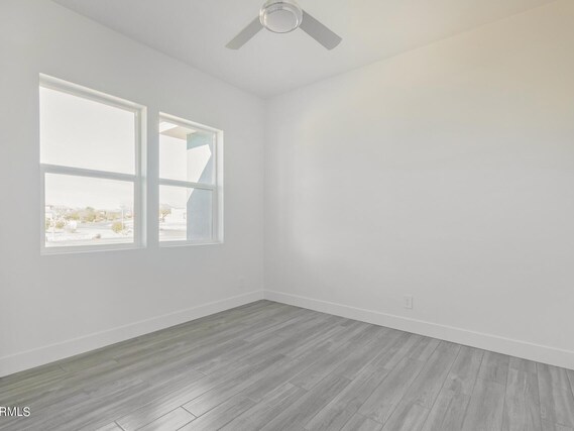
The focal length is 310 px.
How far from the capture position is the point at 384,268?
3397 millimetres

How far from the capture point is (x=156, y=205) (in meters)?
3.20

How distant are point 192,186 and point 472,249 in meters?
3.02

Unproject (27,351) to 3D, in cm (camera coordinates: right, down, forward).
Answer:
(-197, 104, 233)

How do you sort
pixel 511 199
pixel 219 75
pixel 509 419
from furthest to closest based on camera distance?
1. pixel 219 75
2. pixel 511 199
3. pixel 509 419

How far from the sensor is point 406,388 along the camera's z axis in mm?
2145

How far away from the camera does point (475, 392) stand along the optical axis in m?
2.11

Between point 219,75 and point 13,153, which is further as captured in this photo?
point 219,75

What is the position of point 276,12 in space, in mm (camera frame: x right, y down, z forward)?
(-57, -1139, 1745)

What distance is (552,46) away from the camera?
2.53 meters

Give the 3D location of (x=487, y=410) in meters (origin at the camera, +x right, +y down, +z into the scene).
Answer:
(1.23, 1.19, 1.91)

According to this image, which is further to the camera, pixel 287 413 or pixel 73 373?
pixel 73 373

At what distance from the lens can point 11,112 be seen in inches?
89.4

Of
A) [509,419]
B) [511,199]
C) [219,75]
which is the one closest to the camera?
[509,419]

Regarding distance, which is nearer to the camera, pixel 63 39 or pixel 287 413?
pixel 287 413

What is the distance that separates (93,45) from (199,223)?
2.04 metres

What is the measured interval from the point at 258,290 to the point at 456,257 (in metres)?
2.57

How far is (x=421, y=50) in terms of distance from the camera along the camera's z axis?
10.4ft

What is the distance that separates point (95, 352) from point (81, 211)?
4.04 ft

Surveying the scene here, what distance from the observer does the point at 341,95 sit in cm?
373

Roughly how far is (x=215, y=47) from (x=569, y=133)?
321 cm

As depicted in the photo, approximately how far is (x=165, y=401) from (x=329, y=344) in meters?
1.47

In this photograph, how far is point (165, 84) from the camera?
3.28 m
